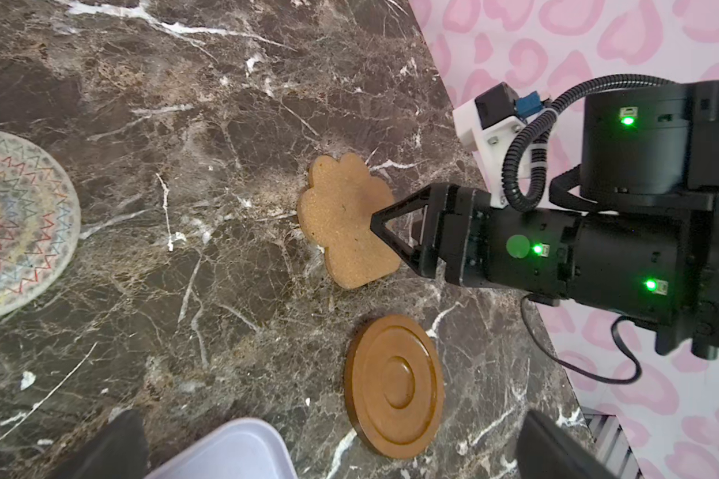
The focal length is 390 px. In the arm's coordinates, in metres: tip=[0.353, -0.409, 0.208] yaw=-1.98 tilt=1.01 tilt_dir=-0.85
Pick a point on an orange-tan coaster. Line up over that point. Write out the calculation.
Orange-tan coaster: at (344, 195)
Where the gripper would land: (150, 409)
Error right in the image: about 0.144 m
Error up in the image: about 0.168 m
Image right, in the arm's axes = (cos(yaw), sin(yaw)) = (cos(-1.98), sin(-1.98)) = (-0.398, -0.917)
Image up, in the arm's axes = (-sin(yaw), cos(yaw)) = (0.917, -0.398)
Move = error right * image right + error up * image up = 0.144 * (-0.398, -0.917) + 0.168 * (0.917, -0.398) = (0.097, -0.199) m
New position = tip + move = (0.353, -0.409) + (0.097, -0.199) = (0.450, -0.608) m
Distance to move = sqrt(0.097^2 + (-0.199)^2) = 0.221 m
Lined up already (within 0.02 m)? 0.221 >= 0.02, so no
